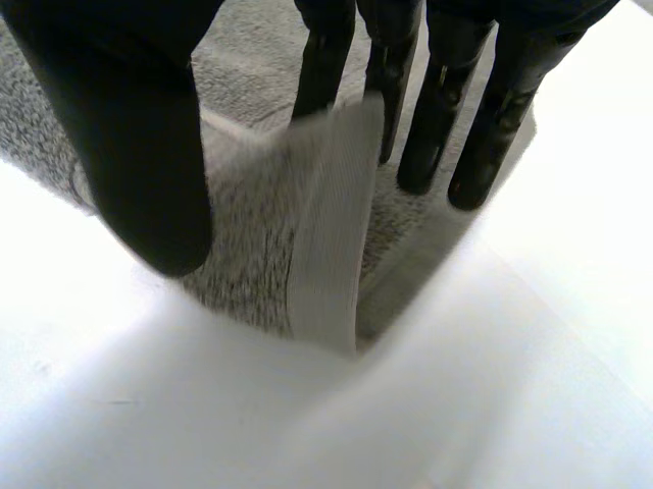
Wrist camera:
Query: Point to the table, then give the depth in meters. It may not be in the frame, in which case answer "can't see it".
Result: (510, 357), 0.18 m
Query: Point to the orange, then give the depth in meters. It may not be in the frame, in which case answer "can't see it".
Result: can't see it
